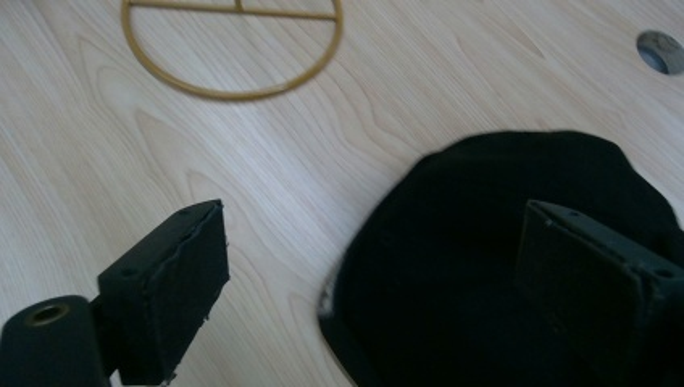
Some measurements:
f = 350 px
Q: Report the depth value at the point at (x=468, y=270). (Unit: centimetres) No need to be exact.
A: around 19 cm
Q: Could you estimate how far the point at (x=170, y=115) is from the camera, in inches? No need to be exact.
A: around 9 in
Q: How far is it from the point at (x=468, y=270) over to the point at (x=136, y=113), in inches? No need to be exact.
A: around 9 in
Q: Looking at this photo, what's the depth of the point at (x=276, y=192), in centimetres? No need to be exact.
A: around 22 cm
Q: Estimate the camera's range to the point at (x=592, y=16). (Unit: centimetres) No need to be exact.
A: around 32 cm
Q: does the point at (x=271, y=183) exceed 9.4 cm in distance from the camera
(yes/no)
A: yes
